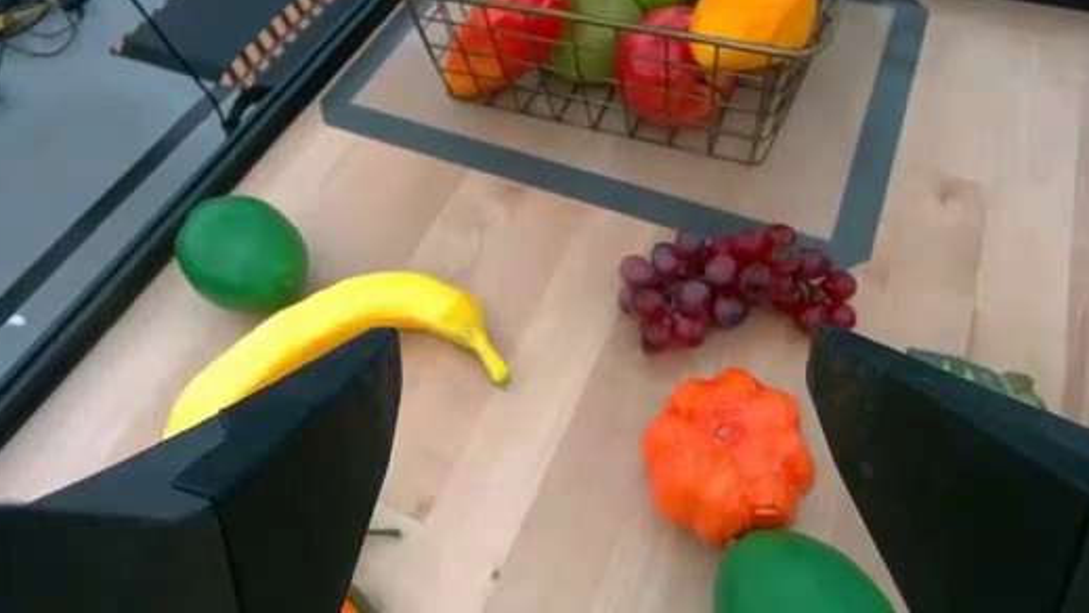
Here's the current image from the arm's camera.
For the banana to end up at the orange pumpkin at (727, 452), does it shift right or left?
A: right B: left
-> A
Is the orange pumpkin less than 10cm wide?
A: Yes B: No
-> A
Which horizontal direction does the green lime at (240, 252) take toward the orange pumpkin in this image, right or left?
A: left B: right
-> B
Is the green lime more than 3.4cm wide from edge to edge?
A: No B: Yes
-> B
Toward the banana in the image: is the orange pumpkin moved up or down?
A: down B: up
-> B
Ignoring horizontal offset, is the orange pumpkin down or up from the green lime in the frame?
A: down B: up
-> A
